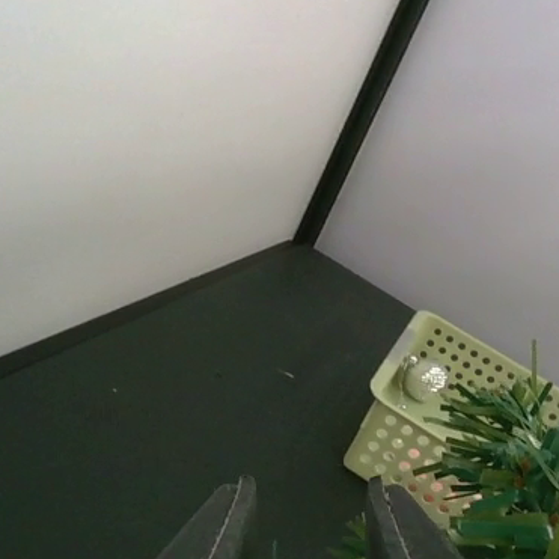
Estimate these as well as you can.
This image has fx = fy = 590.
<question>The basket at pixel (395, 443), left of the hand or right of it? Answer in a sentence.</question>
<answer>Horizontally, the basket at pixel (395, 443) is offset from the gripper to the right.</answer>
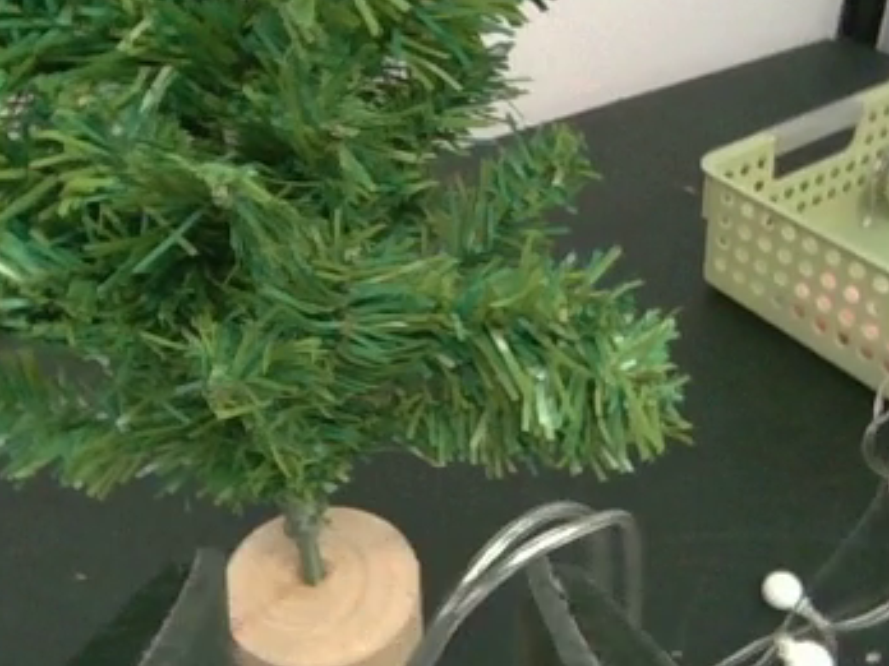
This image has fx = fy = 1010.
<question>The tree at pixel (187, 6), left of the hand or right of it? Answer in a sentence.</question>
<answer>Horizontally, the tree at pixel (187, 6) is offset from the gripper to the left.</answer>
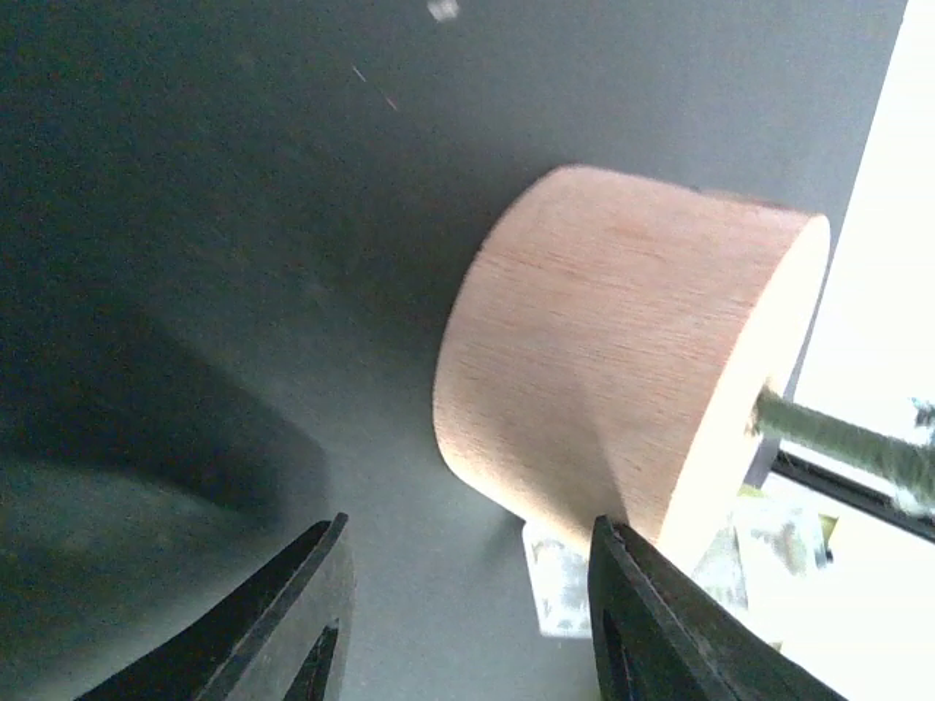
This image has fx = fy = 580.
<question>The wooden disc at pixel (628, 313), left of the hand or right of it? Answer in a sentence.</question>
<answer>Horizontally, the wooden disc at pixel (628, 313) is offset from the gripper to the right.</answer>
